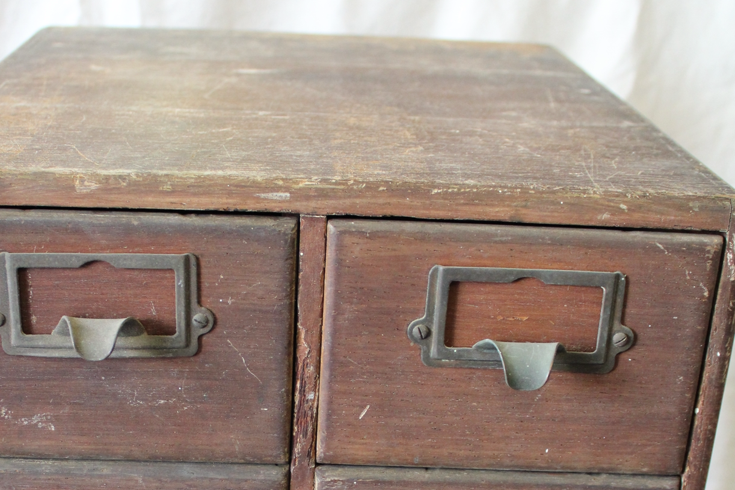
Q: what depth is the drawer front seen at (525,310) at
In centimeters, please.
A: 76.1
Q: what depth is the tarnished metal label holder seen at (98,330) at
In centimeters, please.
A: 74.3
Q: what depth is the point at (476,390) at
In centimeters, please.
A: 77.3
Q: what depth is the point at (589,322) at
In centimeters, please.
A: 76.4
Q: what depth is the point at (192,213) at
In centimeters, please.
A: 74.8
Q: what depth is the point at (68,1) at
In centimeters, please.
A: 115.2
